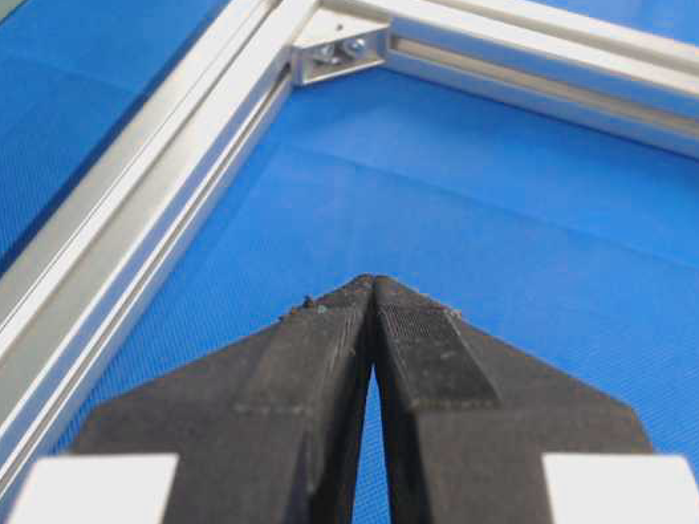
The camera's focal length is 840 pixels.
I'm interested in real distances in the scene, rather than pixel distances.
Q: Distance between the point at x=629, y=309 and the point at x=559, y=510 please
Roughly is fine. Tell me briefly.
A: Just about 0.23 m.
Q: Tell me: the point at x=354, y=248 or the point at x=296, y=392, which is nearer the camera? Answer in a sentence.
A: The point at x=296, y=392 is closer to the camera.
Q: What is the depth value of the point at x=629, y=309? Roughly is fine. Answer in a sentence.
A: That's 0.28 m.
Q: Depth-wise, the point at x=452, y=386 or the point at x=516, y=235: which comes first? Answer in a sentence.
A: That's the point at x=452, y=386.
